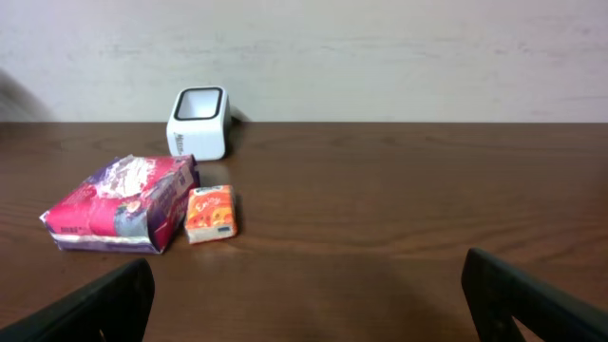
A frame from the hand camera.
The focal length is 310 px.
In camera coordinates, the orange Kleenex pack has a depth of 32.2 centimetres.
The orange Kleenex pack has a width of 5.1 centimetres.
